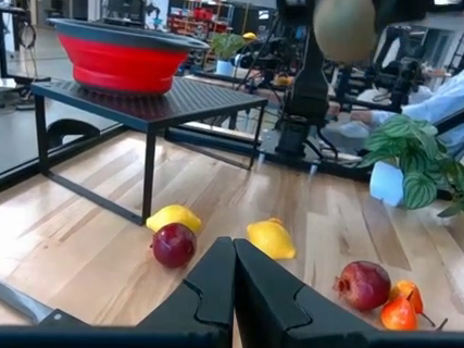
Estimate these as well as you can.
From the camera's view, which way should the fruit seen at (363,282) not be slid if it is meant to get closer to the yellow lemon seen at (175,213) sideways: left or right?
right

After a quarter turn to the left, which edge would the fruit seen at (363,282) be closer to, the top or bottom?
top

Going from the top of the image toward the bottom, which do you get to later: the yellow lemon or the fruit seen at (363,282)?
the fruit

